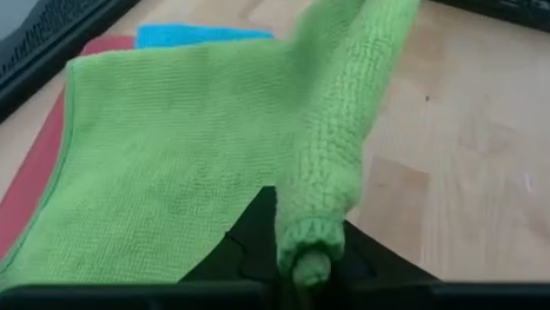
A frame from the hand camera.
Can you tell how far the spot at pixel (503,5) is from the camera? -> 46.4 cm
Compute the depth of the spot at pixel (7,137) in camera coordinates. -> 30.1 cm
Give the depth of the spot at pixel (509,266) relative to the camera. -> 28.3 cm
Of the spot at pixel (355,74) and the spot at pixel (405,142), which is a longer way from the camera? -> the spot at pixel (405,142)
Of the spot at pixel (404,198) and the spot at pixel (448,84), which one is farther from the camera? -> the spot at pixel (448,84)
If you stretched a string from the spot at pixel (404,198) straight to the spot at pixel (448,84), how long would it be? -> 15.4 cm
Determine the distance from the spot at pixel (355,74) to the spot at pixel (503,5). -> 46.7 cm
